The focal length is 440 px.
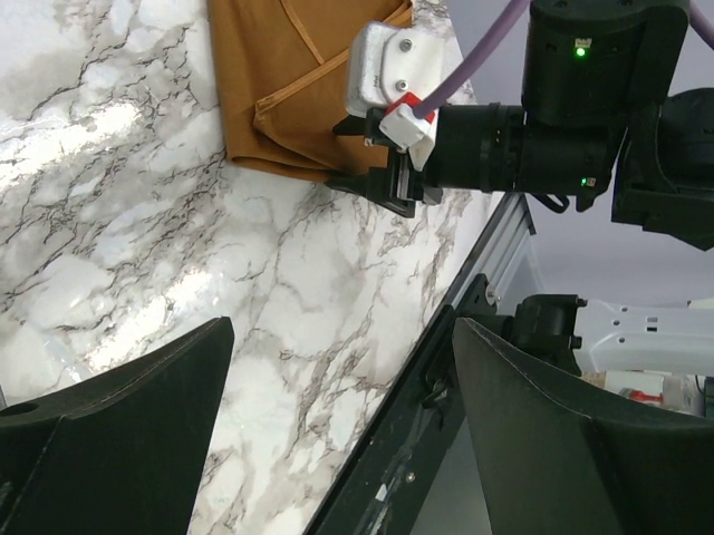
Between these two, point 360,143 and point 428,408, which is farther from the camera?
point 428,408

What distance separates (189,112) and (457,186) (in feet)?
0.617

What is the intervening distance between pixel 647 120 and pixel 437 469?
420 millimetres

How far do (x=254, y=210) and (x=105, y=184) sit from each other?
0.104m

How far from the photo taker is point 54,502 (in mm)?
65

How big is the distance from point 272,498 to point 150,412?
27.7 cm

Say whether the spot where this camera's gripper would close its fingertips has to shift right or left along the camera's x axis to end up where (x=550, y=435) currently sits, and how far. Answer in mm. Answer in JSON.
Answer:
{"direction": "right", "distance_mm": 40}

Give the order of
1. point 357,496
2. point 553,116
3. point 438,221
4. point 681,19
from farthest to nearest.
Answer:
1. point 438,221
2. point 357,496
3. point 553,116
4. point 681,19

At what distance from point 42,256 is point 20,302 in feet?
0.083

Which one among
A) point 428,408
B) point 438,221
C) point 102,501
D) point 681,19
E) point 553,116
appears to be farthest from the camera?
point 438,221

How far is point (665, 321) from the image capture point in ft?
1.317

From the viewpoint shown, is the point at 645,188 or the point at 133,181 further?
the point at 133,181

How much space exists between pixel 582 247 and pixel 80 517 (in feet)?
2.618

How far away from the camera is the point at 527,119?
0.267 meters

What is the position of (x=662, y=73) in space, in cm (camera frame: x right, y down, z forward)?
(14.8, -9.8, 21.2)

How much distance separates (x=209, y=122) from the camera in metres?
0.302

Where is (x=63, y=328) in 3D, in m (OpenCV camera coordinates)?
(-0.158, 0.030, 0.230)

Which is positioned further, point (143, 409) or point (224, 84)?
point (224, 84)

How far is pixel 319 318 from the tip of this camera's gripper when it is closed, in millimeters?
228

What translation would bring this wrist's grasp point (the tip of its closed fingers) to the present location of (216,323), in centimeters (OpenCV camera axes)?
(-3.9, -0.3, -1.1)

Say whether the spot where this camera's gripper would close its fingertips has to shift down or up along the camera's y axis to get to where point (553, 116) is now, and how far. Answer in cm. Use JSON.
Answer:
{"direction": "up", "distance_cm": 10.5}

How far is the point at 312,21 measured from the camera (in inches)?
14.92

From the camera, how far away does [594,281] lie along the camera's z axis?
771 millimetres

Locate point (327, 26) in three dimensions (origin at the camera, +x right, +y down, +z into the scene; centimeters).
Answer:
(-3.0, -22.4, 39.3)

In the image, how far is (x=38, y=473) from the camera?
2.42 inches

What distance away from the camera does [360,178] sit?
333 mm

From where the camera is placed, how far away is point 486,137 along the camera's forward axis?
0.274m
